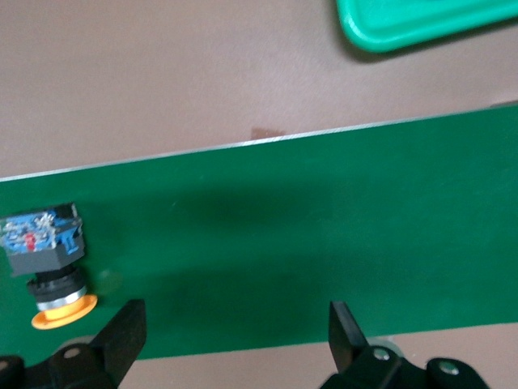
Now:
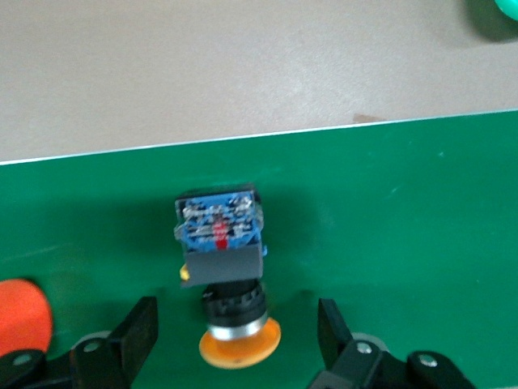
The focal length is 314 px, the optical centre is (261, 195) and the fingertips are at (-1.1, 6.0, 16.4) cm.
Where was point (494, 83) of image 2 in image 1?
[368, 100]
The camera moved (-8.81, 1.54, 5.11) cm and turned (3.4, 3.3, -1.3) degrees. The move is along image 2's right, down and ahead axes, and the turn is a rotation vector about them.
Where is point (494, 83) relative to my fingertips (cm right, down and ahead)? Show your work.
Same point in image 1: (368, 100)
Lens distortion: small
Without the rotation = (368, 100) rotated by (-3.4, -3.3, 1.3) degrees = (349, 124)
Shift in x = 349 − 494 = -145 px
Pixels from centre = 349 − 261 = 88 px
Depth = (focal length × move right − pixels from centre × move ahead) ÷ shift = (314 × (-8.81) − 88 × 5.11) ÷ (-145) = (-2766.34 − 449.68) ÷ (-145) = -3216.02 ÷ (-145) = 22.2 cm
Right of the camera ≈ 16.7 cm
Down from the camera ≈ -8.1 cm
Offset = (right, down, depth) − fingertips = (16.7, -8.1, 22.2) − (-1.1, 6.0, 16.4) = (17.8, -14.1, 5.8) cm
Between the fingers? no
